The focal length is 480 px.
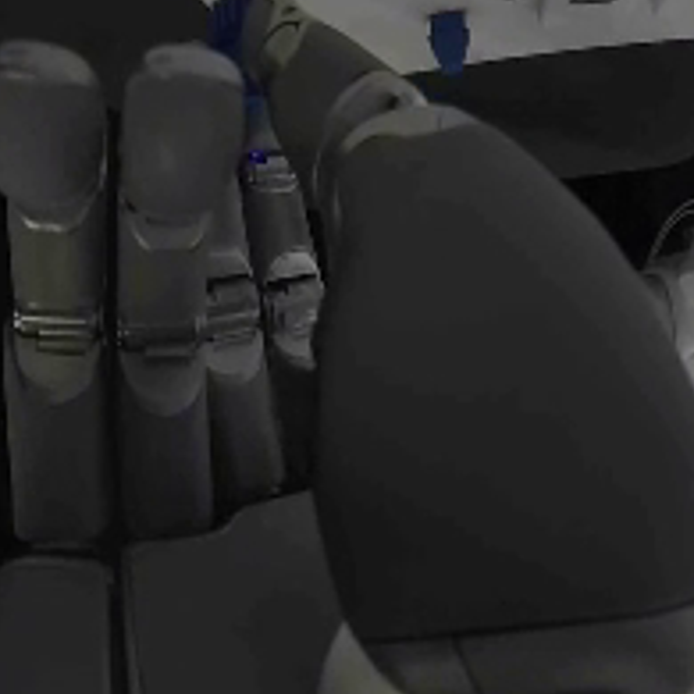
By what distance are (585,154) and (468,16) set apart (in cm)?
33.9

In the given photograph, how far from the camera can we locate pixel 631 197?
117.9 cm

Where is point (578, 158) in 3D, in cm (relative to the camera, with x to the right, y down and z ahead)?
(26.9, -16.5, 49.1)

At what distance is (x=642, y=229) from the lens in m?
1.175

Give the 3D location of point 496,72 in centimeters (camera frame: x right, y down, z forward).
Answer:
(9.8, -13.9, 27.7)

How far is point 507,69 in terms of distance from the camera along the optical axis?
0.900ft

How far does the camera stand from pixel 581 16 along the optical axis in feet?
0.643

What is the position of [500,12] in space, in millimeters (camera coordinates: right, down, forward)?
(78, -132, 205)

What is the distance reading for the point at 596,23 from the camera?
20.4cm

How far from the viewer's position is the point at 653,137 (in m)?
0.424

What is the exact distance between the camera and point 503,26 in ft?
0.723

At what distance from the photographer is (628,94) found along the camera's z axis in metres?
0.315

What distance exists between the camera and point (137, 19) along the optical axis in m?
0.194
